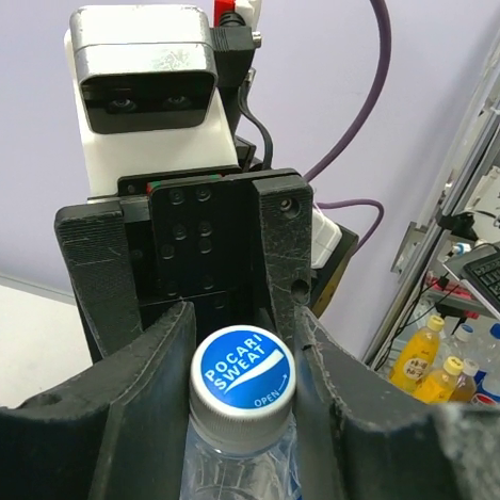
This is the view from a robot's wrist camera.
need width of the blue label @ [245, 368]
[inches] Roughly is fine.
1 in

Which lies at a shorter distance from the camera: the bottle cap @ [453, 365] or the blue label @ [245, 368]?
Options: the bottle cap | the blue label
the blue label

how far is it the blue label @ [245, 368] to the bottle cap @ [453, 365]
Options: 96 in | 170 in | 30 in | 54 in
30 in

